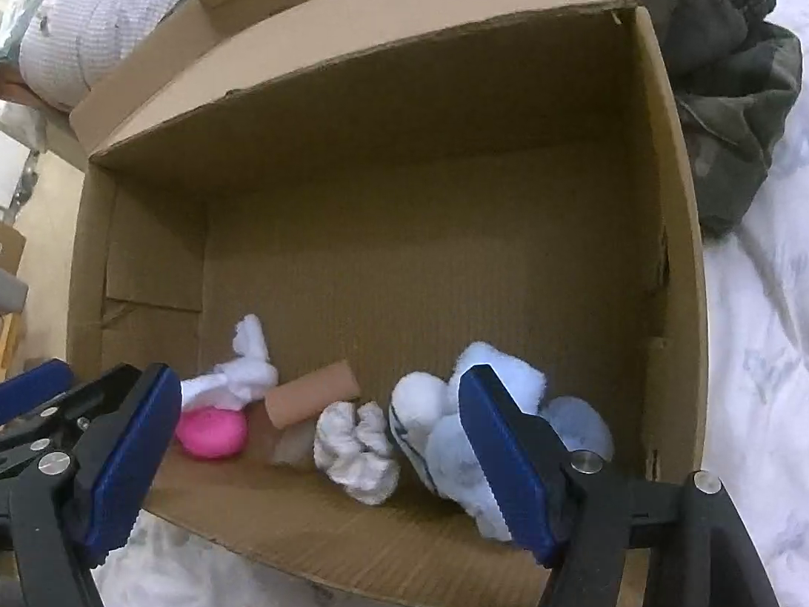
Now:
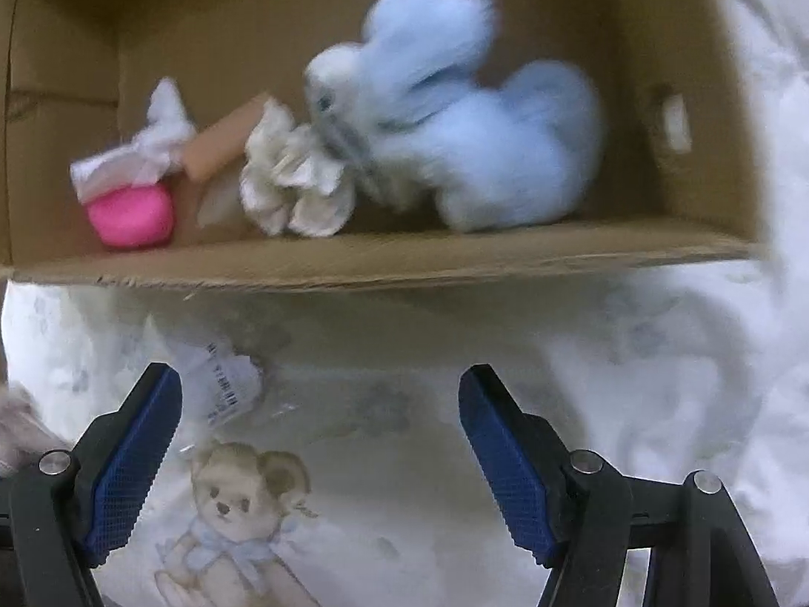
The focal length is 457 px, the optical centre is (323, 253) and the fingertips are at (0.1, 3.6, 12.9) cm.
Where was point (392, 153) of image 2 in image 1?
[447, 491]
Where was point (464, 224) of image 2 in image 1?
[487, 535]
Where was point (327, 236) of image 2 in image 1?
[375, 505]
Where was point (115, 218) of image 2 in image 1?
[197, 433]
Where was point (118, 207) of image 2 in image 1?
[200, 423]
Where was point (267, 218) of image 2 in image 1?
[331, 470]
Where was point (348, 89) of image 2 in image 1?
[421, 431]
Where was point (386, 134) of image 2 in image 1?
[443, 475]
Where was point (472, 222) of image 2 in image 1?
[492, 537]
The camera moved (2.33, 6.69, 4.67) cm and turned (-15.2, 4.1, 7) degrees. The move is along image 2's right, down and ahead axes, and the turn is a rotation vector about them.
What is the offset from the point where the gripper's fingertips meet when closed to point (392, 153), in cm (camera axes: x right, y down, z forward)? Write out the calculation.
In image 1: (447, 491)
Lens distortion: too large to triangulate
Depth by eye ≈ 12.1 cm
Right of the camera = (x − centre x) × depth ÷ focal length = (392 − 323) × 12.1 ÷ 457 = 1.8 cm
Down from the camera = (y − centre y) × depth ÷ focal length = (153 − 253) × 12.1 ÷ 457 = -2.6 cm
From the fingertips = (right, down, depth) − fingertips = (1.8, -2.6, 12.1) − (0.1, 3.6, 12.9) = (1.7, -6.2, -0.8) cm
Between the fingers? no
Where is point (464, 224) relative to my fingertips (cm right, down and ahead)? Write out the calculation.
In image 1: (487, 535)
Lens distortion: too large to triangulate
Depth by eye ≈ 12.0 cm
Right of the camera ≈ 3.9 cm
Down from the camera ≈ -0.8 cm
From the fingertips = (right, down, depth) − fingertips = (3.9, -0.8, 12.0) − (0.1, 3.6, 12.9) = (3.8, -4.4, -0.9) cm
Between the fingers? no
